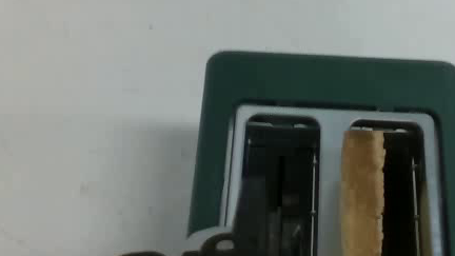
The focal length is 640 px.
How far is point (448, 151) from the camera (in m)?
0.295
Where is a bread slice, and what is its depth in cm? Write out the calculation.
Position in the image: (363, 153)
Edges: (340, 212), (382, 213)
Apparent size = √((382 − 340)² + (213 − 212)²) = 42 px
True size ≈ 1.5 cm
Depth = focal length × true size / apparent size = 640 × 1.5 / 42 = 22.9 cm
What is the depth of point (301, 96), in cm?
30.3
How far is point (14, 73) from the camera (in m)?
0.489
